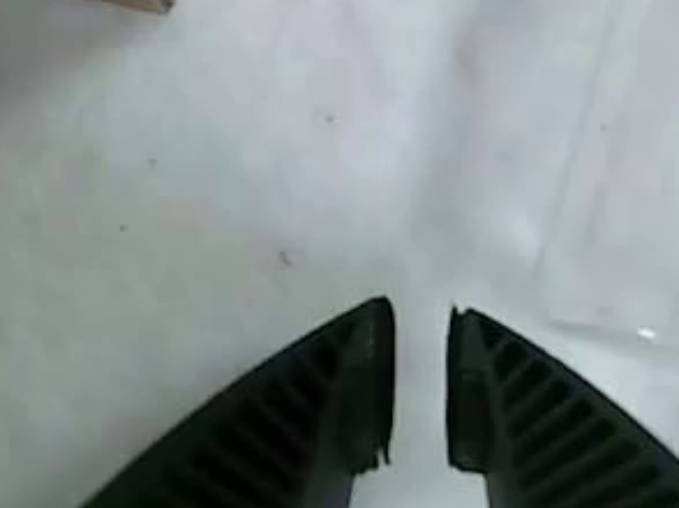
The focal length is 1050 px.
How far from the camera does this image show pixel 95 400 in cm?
15.5

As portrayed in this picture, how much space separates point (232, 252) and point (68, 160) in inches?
1.06

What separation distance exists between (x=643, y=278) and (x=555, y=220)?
0.058ft

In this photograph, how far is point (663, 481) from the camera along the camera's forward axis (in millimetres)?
101

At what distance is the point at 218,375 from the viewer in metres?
0.156

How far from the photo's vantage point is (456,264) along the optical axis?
161 mm

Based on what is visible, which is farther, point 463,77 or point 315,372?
point 463,77

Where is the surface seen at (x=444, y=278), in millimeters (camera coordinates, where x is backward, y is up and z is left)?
(-160, -4, -16)

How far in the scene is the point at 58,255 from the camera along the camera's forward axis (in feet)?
0.512

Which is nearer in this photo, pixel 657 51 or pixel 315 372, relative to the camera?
pixel 315 372

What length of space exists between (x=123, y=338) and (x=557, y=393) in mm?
68

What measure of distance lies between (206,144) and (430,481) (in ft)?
0.200

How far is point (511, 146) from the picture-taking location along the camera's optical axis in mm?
162

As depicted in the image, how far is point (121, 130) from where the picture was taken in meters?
0.157

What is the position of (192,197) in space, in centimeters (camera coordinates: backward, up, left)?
(-15.7, 0.8, 2.2)

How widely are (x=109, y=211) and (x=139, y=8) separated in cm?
3.0

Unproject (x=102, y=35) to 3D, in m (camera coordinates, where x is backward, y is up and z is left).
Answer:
(-0.158, 0.032, 0.035)

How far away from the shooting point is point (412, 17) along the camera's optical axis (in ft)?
0.528

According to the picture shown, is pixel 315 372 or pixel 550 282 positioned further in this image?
pixel 550 282

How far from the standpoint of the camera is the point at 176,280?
0.156 m

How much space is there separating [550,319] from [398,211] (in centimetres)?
3.0
